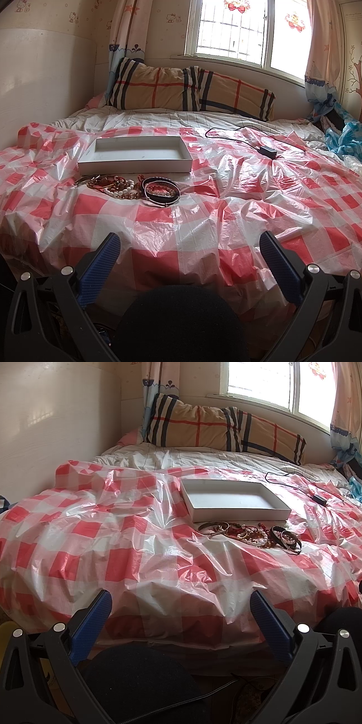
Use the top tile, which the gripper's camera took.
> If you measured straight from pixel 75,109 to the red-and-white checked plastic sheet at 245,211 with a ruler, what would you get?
Roughly 1321 millimeters.
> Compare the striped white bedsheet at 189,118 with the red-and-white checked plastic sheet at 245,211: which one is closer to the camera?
The red-and-white checked plastic sheet.
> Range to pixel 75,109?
Roughly 1028 millimeters.
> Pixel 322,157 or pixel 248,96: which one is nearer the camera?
Pixel 322,157.
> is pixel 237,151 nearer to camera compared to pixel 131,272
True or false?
False.
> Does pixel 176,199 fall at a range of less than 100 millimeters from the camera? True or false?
False.
